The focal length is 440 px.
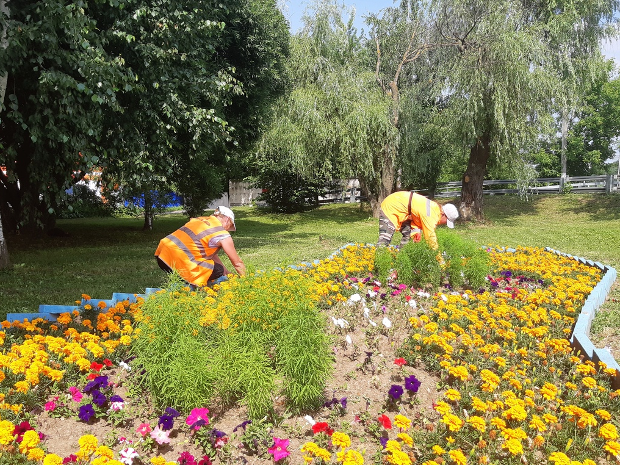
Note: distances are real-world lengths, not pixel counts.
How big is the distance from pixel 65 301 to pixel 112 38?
4.51 m

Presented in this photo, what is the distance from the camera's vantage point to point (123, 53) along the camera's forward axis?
780 cm

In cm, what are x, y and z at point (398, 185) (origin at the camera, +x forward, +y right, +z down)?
(2148, 426, -224)

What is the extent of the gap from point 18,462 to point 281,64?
548 inches

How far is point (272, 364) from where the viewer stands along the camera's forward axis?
3.15 m

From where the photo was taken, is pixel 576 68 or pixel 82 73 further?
pixel 576 68

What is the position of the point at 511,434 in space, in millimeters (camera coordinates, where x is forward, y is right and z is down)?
(2378, 1062, 1067)

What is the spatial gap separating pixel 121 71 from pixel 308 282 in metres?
5.37

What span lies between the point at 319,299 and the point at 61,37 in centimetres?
537

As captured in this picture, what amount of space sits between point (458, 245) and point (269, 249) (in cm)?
563

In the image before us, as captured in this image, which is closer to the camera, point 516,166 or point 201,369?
point 201,369

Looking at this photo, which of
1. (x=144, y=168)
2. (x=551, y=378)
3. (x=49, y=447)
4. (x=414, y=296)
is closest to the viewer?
(x=49, y=447)

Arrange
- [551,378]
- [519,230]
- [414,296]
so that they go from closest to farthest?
[551,378] < [414,296] < [519,230]

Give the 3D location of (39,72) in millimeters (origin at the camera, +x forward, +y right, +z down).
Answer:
(6766, -4194, -2477)

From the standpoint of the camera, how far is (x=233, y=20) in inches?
437

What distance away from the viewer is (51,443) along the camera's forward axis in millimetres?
2493

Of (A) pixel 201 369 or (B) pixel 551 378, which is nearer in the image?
(A) pixel 201 369

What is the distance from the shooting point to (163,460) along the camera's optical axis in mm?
2096

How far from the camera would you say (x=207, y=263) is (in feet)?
14.7

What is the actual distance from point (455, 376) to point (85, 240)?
12.1 meters

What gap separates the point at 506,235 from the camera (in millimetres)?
13191

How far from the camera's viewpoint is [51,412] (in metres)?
2.71

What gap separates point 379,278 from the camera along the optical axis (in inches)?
226
